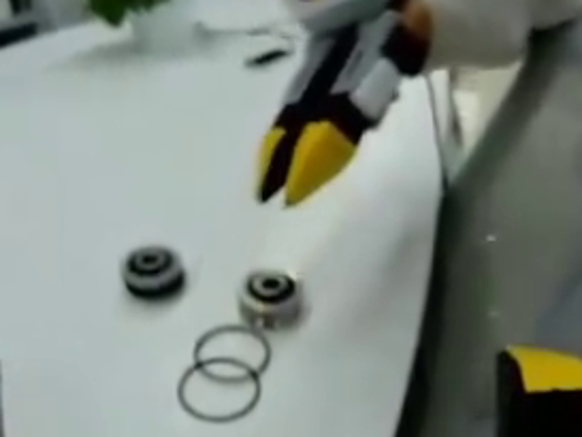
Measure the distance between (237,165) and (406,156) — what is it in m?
0.180

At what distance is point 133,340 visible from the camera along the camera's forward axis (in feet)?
0.853

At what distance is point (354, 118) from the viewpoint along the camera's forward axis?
25.5 centimetres

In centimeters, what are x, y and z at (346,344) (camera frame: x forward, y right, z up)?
(26.7, 3.4, -7.7)

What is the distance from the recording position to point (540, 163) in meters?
0.294

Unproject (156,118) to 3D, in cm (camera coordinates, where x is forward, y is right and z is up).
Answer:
(56.2, -17.5, 12.9)

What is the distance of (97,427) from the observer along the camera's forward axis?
0.206 metres

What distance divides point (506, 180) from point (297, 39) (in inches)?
29.26

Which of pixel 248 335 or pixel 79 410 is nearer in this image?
pixel 79 410

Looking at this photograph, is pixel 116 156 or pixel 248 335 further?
pixel 116 156

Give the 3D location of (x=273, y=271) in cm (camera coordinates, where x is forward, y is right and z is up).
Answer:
(29.0, -1.1, -3.4)

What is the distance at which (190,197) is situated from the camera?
0.402 meters

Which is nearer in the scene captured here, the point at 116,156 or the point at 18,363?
the point at 18,363

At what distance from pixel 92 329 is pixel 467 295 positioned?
0.838ft

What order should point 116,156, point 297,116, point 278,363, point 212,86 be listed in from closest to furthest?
point 278,363 < point 297,116 < point 116,156 < point 212,86

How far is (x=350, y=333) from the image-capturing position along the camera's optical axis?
273 mm

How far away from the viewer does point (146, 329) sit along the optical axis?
0.269 meters

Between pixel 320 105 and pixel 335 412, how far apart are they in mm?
174

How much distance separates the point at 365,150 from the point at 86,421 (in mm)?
381

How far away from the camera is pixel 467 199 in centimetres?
39.0

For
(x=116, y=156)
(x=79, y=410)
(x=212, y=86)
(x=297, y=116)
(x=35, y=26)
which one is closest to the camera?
(x=79, y=410)

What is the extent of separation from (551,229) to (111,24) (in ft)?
2.954

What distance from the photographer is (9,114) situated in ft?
1.938
